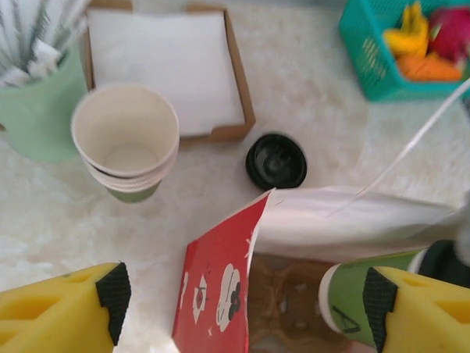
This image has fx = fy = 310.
After rotating the picture a whole turn, is the cup on the right or left of the black lid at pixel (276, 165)? left
With pixel x growing to the right, is the cup's x-coordinate larger or smaller than the gripper's in the camera image? smaller
